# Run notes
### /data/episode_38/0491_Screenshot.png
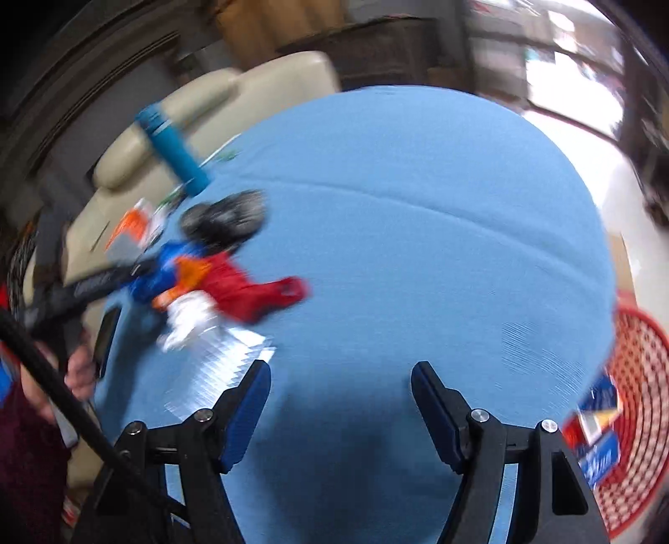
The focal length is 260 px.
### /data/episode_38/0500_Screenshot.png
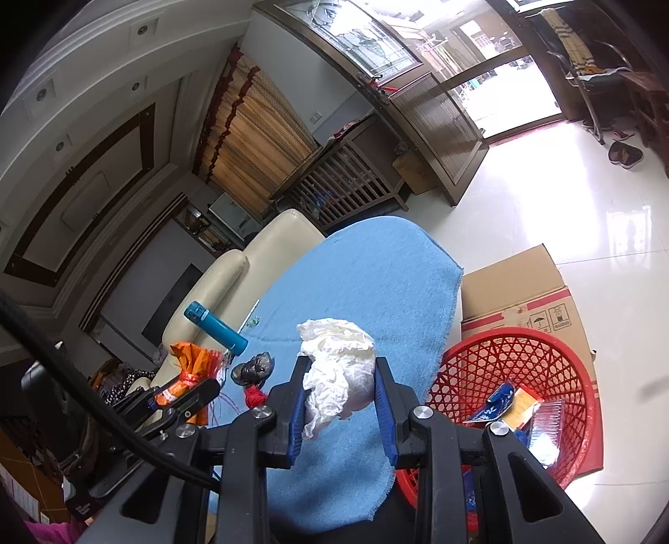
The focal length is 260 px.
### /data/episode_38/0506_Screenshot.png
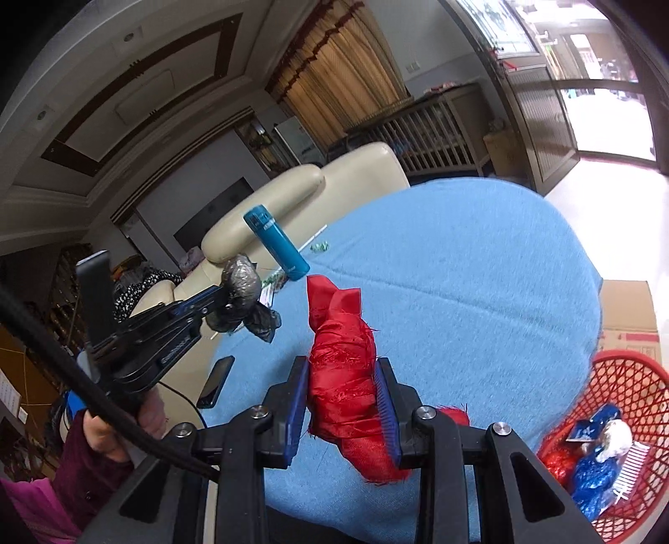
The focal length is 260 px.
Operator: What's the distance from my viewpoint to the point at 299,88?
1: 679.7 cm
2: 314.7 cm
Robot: 2
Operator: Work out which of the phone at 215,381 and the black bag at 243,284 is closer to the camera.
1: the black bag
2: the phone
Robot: 1
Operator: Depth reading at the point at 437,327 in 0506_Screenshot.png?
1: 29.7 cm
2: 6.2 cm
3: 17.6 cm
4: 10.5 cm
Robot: 1
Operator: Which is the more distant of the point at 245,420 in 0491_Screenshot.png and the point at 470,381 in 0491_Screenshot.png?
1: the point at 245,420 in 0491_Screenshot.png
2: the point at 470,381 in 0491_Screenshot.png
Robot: 2
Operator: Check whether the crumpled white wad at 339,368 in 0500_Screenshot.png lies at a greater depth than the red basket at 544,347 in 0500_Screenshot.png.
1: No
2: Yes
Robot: 1
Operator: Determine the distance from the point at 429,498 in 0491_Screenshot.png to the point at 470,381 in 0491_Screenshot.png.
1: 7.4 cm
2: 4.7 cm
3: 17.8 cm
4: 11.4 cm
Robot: 1
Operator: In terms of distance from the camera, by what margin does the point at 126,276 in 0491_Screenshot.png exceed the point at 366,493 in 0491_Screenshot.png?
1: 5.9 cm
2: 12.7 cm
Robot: 1
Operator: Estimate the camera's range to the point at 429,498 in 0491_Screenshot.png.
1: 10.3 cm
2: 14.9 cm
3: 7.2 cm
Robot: 1
